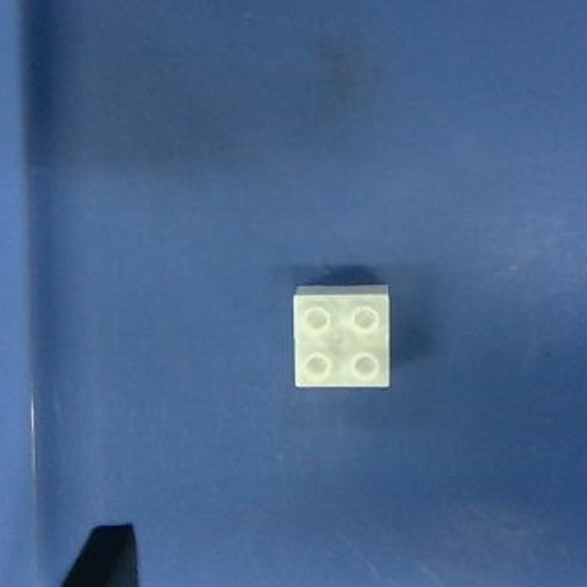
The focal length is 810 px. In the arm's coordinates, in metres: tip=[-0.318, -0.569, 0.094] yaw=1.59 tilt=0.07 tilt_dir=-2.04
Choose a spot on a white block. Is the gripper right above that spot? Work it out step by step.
White block: at (340, 320)
Spot straight below the gripper: (386, 388)
Gap right in the image ≈ -0.015 m
Gap up in the image ≈ 0.023 m
Image right, in the arm's axes = (cos(yaw), sin(yaw)) = (cos(1.59), sin(1.59)) = (-0.019, 1.000)
Image up, in the arm's axes = (-sin(yaw), cos(yaw)) = (-1.000, -0.019)
Move = gap right × image right + gap up × image up = -0.015 × (-0.019, 1.000) + 0.023 × (-1.000, -0.019) = (-0.023, -0.015) m
Target = tip + move = (-0.318, -0.569) + (-0.023, -0.015) = (-0.341, -0.584) m
Distance to move = √((-0.023)² + (-0.015)²) = 0.027 m
Lined up (within 0.02 m)? 0.027 ≥ 0.02, so no
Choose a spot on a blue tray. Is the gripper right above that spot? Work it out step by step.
Blue tray: at (238, 60)
Spot straight below the gripper: (386, 388)
Gap right in the image ≈ -0.048 m
Gap up in the image ≈ 0.110 m
Image right, in the arm's axes = (cos(yaw), sin(yaw)) = (cos(1.59), sin(1.59)) = (-0.019, 1.000)
Image up, in the arm's axes = (-sin(yaw), cos(yaw)) = (-1.000, -0.019)
Move = gap right × image right + gap up × image up = -0.048 × (-0.019, 1.000) + 0.110 × (-1.000, -0.019) = (-0.109, -0.050) m
Target = tip + move = (-0.318, -0.569) + (-0.109, -0.050) = (-0.427, -0.619) m
Distance to move = √((-0.109)² + (-0.050)²) = 0.120 m
Lined up (within 0.02 m)? 0.120 ≥ 0.02, so no
